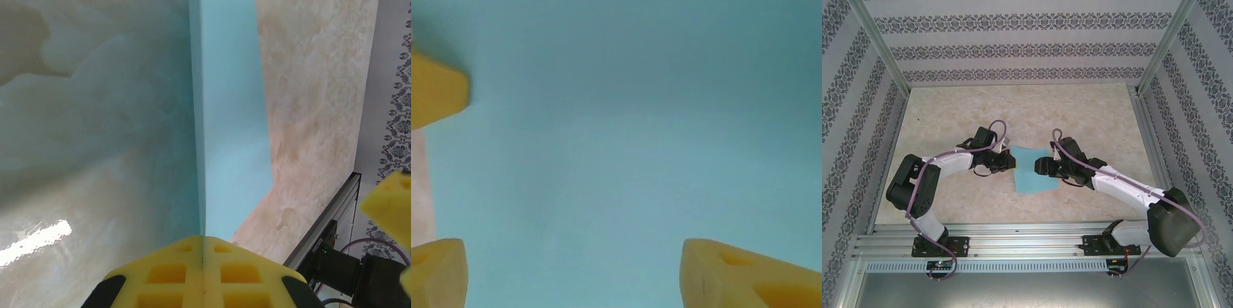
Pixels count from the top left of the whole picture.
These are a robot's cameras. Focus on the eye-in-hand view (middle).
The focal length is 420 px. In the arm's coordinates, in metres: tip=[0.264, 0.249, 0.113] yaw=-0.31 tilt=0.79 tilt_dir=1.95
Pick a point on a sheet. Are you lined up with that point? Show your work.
Sheet: pixel (657, 75)
Where the gripper would land if lowered straight down: (703, 208)
Gap right in the picture ≈ -0.018 m
Gap up in the picture ≈ 0.059 m
Picture right, in the arm's axes = (cos(yaw), sin(yaw)) = (cos(-0.31), sin(-0.31)) = (0.952, -0.305)
Picture up, in the arm's axes = (-sin(yaw), cos(yaw)) = (0.305, 0.952)
Move = gap right × picture right + gap up × picture up = -0.018 × (0.952, -0.305) + 0.059 × (0.305, 0.952) = (0.001, 0.062) m
Target = tip + move = (0.264, 0.249) + (0.001, 0.062) = (0.265, 0.311) m
Length of the move = √(0.001² + 0.062²) = 0.062 m
Lined up (within 0.02 m)? 0.062 ≥ 0.02, so no
